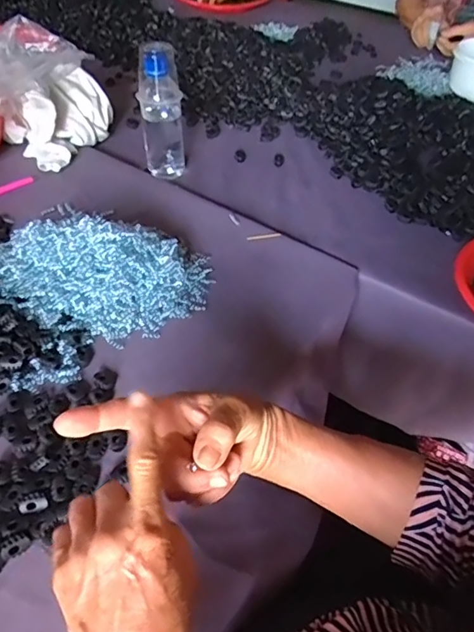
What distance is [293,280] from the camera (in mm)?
588

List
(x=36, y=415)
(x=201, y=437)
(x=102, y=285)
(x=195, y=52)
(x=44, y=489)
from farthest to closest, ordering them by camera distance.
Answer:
(x=195, y=52)
(x=102, y=285)
(x=36, y=415)
(x=44, y=489)
(x=201, y=437)

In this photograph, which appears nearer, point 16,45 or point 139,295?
point 139,295

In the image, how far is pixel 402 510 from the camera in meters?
0.374

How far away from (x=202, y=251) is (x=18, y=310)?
237 millimetres

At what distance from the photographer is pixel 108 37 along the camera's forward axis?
1.075 meters

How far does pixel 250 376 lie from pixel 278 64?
727mm

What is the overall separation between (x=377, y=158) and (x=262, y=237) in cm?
28.2

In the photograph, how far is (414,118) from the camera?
88.0 cm

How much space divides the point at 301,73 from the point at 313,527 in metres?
0.937

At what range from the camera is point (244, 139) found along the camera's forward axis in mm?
862

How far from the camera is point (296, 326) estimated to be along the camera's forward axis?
57.1 centimetres

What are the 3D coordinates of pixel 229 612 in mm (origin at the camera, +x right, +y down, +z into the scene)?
(-6, 242, 402)

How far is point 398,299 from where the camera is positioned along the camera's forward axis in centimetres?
63.9

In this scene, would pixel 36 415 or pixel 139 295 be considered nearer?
pixel 36 415

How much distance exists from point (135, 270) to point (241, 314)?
0.130 meters

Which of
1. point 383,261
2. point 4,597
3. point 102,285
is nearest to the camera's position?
point 4,597

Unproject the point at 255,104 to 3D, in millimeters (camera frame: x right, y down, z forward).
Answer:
(34, -401, 930)

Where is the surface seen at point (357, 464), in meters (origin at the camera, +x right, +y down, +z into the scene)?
(0.095, 0.116, 0.385)

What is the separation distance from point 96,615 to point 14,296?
0.367 metres

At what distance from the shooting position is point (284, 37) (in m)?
1.201

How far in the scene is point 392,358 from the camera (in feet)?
2.299

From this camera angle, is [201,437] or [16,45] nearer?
[201,437]
